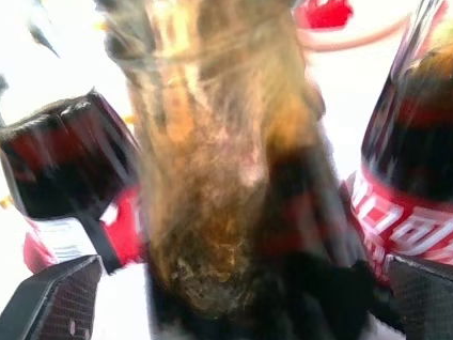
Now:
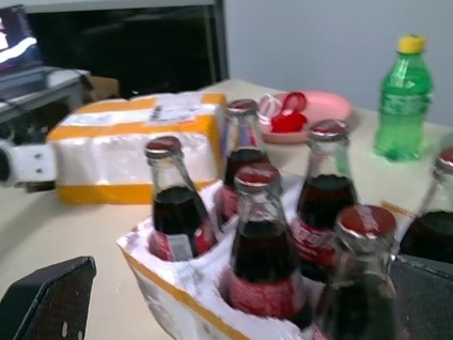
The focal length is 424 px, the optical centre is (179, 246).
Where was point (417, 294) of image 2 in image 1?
on the gripper
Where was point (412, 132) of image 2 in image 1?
out of view
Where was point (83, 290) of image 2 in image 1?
on the gripper
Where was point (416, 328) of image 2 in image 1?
on the gripper
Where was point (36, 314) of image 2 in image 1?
on the gripper
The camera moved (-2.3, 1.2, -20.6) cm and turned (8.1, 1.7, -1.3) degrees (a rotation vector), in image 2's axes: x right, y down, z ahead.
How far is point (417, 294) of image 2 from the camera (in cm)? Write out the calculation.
In image 1: it moves with the camera, so can't triangulate
Depth by eye ≈ 8.9 cm
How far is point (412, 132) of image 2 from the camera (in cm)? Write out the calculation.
In image 1: out of view, so can't triangulate
Depth by eye ≈ 56.5 cm
